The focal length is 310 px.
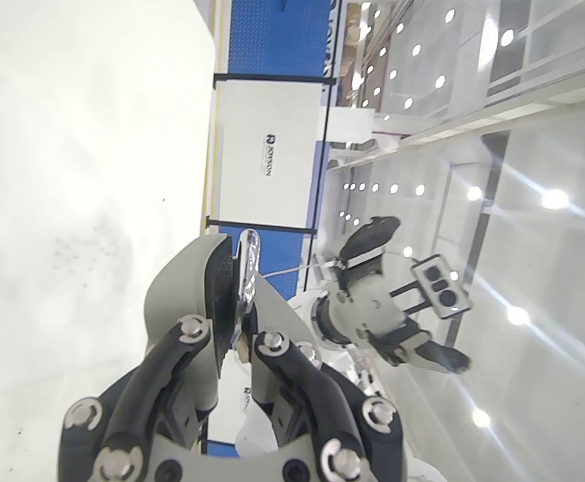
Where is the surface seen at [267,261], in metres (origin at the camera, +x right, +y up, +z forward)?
(-0.265, -0.221, 3.267)

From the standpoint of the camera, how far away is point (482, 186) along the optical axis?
24.528 feet

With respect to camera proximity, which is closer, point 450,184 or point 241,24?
point 241,24

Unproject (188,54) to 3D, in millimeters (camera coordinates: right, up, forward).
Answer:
(-162, 294, 471)

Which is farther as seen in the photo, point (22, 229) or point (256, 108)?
point (256, 108)

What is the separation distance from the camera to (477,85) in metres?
7.133

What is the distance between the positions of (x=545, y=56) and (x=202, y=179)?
745.5cm

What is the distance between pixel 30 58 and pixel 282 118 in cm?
296.0

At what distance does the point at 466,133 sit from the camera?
7.743m

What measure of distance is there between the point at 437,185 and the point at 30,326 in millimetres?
9346

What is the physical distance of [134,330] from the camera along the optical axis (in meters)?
0.388

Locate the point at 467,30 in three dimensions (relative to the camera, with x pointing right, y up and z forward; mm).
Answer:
(3634, 4386, 6938)

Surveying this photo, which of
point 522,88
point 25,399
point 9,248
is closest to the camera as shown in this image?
point 9,248

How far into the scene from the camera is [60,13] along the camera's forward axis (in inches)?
7.99

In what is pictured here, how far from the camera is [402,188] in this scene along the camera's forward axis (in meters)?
9.386

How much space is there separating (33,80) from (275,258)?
10.141ft

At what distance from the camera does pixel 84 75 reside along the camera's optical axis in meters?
0.239

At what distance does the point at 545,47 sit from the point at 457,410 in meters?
6.918

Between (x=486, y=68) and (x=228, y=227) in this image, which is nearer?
(x=228, y=227)

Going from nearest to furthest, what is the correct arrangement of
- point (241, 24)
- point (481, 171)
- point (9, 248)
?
1. point (9, 248)
2. point (241, 24)
3. point (481, 171)

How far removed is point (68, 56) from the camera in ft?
0.715

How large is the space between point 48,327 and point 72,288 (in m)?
0.040

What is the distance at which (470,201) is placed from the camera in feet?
25.232
